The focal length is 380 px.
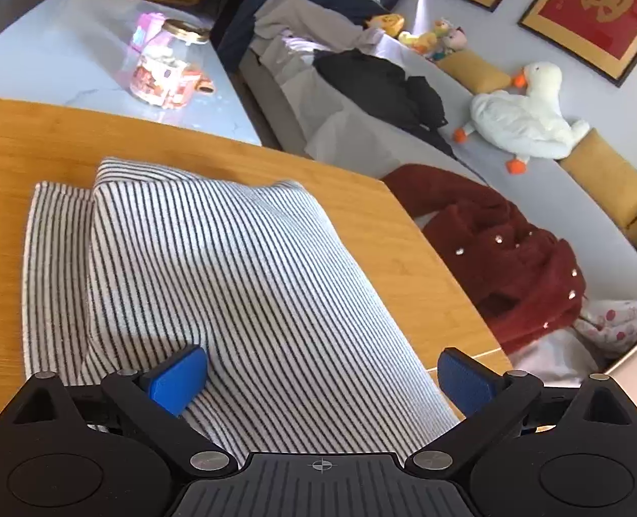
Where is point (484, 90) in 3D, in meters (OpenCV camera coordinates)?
(0.778, -0.793, 1.536)

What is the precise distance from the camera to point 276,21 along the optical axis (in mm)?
1805

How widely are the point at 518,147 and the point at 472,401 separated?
145.5 cm

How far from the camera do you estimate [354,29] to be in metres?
2.046

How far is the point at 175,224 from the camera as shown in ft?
0.558

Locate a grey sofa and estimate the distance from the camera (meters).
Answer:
[546, 189], 1.230 meters

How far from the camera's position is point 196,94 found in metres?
0.683

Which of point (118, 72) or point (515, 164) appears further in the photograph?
point (515, 164)

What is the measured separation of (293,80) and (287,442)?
61.49 inches

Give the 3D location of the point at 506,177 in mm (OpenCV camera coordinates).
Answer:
(735, -321, 1337)

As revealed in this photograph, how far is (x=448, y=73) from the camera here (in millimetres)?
1707

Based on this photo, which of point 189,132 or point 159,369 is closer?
point 159,369

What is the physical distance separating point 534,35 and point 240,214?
2022 mm

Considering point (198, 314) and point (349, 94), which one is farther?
point (349, 94)

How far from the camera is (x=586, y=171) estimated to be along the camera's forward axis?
1.187 m

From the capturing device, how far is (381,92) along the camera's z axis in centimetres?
126.2

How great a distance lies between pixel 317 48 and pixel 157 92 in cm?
137.6

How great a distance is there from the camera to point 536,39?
1442 mm

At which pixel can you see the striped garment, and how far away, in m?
(217, 279), 0.168 m
